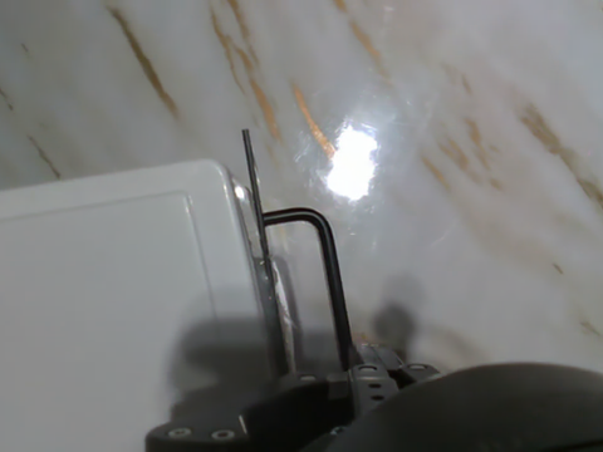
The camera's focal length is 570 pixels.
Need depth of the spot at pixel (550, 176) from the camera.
Roughly 400 mm.

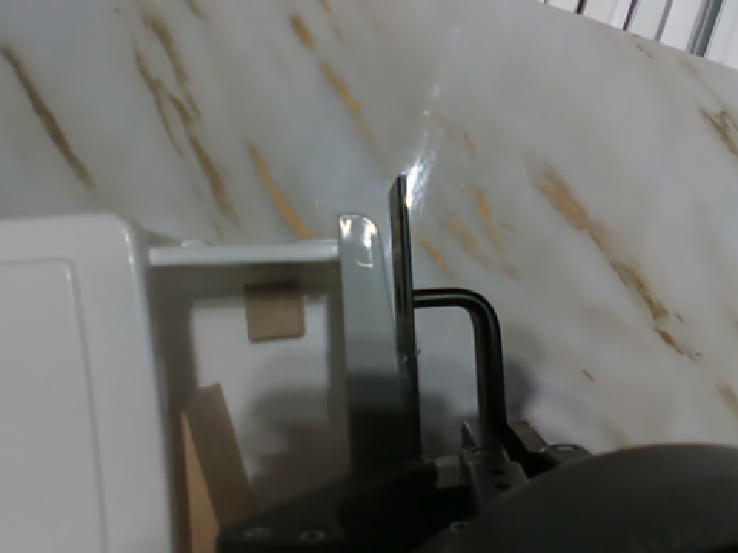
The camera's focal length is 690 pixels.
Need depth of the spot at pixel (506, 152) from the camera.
Roughly 375 mm.

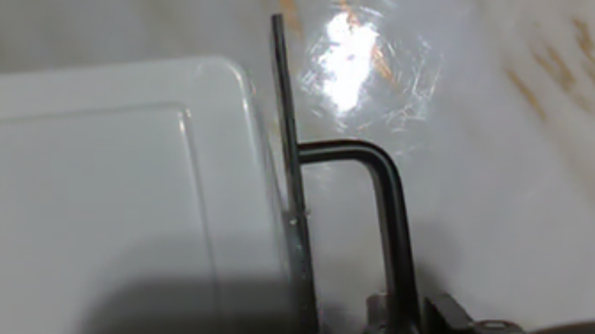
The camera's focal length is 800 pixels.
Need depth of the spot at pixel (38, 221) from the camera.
Roughly 172 mm.

